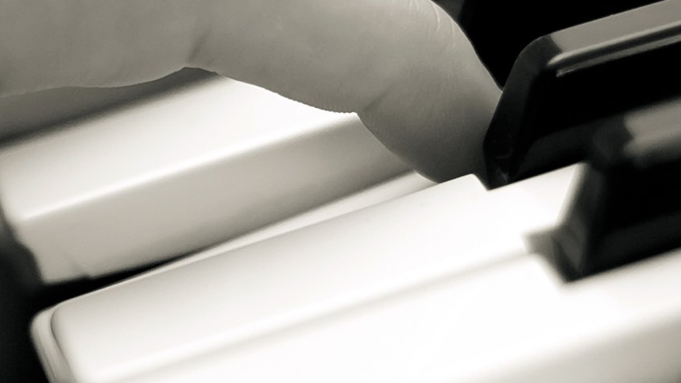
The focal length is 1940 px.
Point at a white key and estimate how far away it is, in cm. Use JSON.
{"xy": [288, 280], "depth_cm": 18.8}
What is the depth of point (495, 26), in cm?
21.1
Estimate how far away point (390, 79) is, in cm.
20.0
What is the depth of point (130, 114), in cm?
21.7
